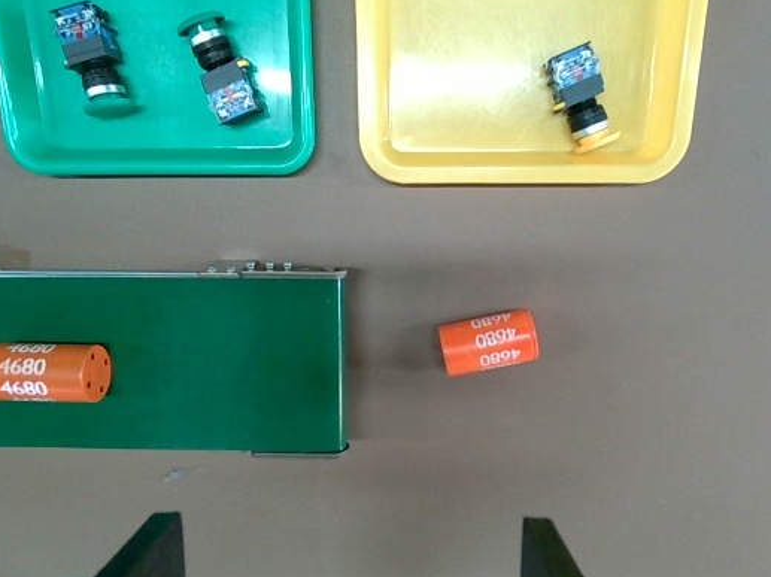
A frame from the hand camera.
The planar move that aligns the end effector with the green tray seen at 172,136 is 18cm left and 18cm up.
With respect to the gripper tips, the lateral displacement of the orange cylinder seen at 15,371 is 28cm left.
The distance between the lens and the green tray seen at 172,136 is 49cm.
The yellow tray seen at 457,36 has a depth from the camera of 46cm.
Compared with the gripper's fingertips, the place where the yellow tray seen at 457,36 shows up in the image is higher.
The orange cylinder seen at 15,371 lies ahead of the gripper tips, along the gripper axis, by 28cm.
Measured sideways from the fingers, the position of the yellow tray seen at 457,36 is 6cm right.
